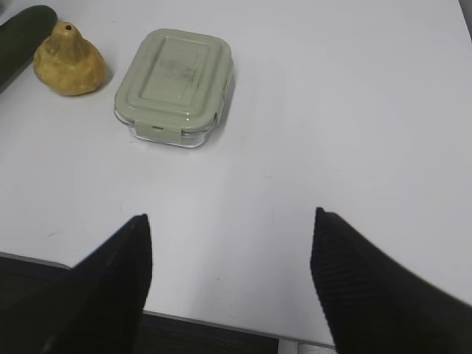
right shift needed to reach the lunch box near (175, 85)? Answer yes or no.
no
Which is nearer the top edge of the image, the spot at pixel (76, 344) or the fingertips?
the fingertips
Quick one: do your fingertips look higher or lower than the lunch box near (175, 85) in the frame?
lower
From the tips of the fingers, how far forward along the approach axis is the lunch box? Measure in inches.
11.0 inches
